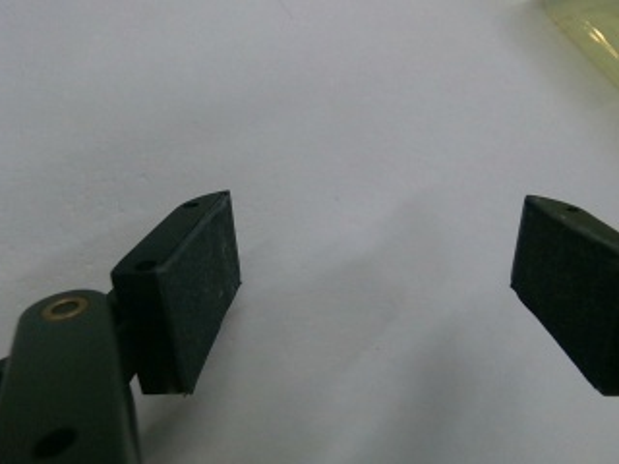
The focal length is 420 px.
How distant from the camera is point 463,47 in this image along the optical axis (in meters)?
0.188

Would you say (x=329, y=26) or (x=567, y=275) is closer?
(x=567, y=275)

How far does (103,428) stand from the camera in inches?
1.92

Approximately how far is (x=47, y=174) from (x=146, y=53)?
0.180 ft

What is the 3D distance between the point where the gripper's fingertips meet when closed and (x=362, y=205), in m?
0.029

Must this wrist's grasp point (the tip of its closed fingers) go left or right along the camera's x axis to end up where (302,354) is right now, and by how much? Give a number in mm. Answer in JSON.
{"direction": "left", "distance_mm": 22}

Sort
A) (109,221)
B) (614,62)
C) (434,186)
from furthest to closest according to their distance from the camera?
(614,62)
(434,186)
(109,221)

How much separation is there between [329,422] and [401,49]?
0.491 feet

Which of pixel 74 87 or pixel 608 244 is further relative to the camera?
pixel 74 87

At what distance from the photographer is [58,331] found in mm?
64

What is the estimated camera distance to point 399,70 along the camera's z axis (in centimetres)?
17.0

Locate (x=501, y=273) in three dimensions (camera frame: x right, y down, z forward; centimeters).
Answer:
(6.4, 1.4, 13.5)

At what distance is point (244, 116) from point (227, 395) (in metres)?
0.087

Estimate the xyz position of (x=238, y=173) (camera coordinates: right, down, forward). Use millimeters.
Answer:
(-21, -18, 131)

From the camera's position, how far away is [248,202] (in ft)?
0.416

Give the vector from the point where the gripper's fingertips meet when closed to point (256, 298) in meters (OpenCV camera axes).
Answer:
(-0.035, 0.011, 0.003)

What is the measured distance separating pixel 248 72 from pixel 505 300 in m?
0.118

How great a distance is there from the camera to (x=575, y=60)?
0.679ft

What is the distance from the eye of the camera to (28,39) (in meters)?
0.137

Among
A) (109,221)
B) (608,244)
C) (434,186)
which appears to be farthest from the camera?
(434,186)

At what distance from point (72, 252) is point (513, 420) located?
0.125 meters

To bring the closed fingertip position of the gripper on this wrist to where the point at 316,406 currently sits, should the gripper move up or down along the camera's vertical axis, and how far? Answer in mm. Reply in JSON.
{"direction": "down", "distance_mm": 37}

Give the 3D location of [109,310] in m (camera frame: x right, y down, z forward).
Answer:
(-0.032, 0.013, 0.070)

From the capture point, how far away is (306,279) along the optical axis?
0.119 m

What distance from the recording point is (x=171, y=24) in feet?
0.506

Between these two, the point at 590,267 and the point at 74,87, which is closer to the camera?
the point at 590,267

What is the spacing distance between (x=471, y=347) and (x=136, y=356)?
9.1 cm
